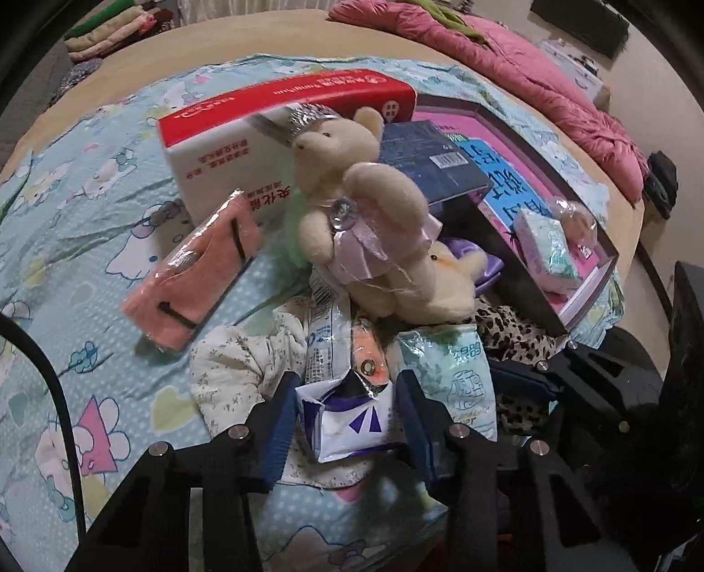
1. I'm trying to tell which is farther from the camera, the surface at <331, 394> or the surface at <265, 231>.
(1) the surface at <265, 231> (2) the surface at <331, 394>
1
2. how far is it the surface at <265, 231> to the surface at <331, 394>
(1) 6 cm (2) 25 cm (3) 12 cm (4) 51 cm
3
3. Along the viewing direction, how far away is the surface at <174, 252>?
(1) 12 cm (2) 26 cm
1
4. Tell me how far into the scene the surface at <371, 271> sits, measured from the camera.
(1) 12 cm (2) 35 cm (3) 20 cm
1
